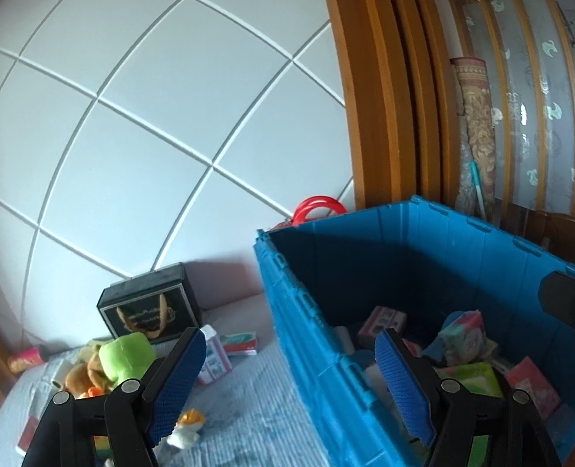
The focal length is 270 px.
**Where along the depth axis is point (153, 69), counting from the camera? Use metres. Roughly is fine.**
It's about 0.59 meters away.

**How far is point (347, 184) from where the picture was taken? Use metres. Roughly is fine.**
The camera is 0.92 meters from point (347, 184).

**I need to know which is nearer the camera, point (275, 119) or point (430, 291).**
Point (430, 291) is closer.

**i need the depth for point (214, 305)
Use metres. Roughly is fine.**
It's 0.86 meters away.

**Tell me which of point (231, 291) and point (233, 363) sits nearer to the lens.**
The nearer one is point (233, 363).

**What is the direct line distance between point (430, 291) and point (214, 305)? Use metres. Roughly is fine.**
0.67 meters or so.

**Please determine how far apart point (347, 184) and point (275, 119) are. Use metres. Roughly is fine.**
Best guess: 0.34 meters.

